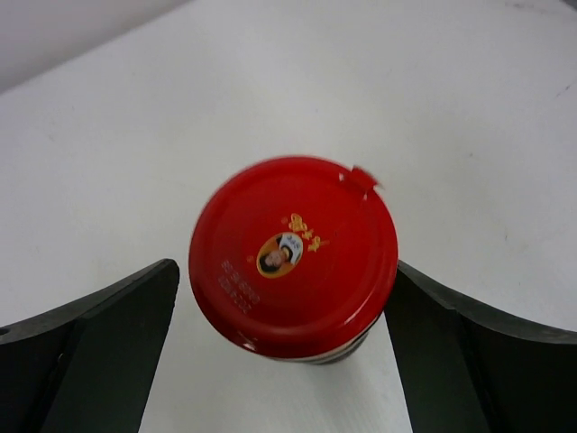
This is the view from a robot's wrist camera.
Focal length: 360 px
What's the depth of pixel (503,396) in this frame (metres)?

0.062 metres

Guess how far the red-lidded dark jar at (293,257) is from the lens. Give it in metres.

0.106 metres

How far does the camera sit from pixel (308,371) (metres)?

0.217 metres

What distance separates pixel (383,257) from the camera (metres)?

0.102 metres

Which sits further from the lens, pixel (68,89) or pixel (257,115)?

pixel (68,89)

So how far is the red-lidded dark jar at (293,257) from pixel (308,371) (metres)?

0.138 metres

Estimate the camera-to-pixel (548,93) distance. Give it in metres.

0.267 metres

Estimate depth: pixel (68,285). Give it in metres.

0.263 metres

